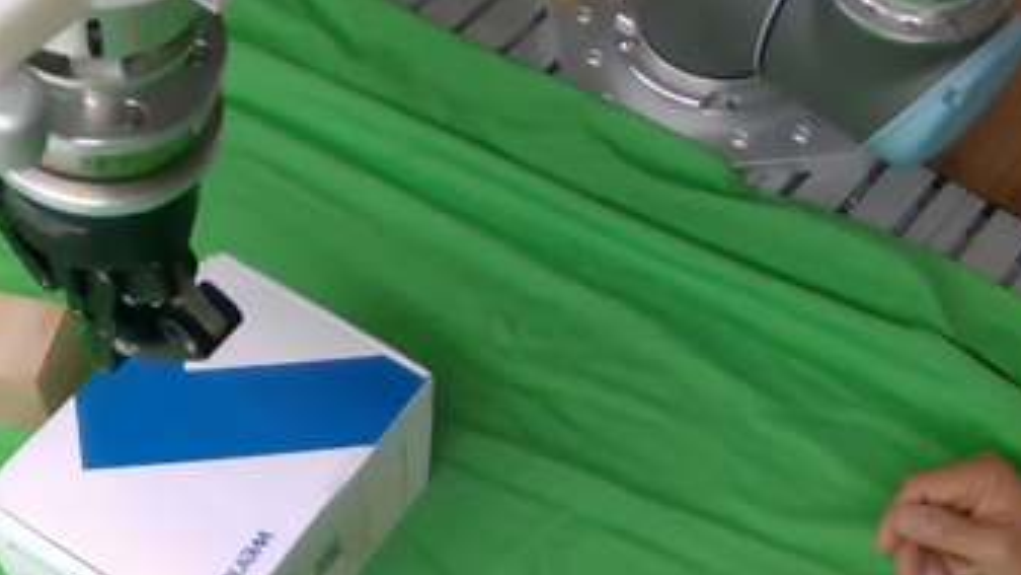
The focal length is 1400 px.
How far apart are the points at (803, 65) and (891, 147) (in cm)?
7.8
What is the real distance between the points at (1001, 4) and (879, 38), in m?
0.07
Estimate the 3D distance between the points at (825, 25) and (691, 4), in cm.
10.4
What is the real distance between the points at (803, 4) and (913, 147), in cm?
11.5
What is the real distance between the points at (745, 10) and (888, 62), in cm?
11.1
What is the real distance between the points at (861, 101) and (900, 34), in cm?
6.3
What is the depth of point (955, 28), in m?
0.83
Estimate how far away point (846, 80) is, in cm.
88.7
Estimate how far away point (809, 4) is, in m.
0.89
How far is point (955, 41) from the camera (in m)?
0.83
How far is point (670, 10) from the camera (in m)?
0.96
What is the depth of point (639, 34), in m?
1.02
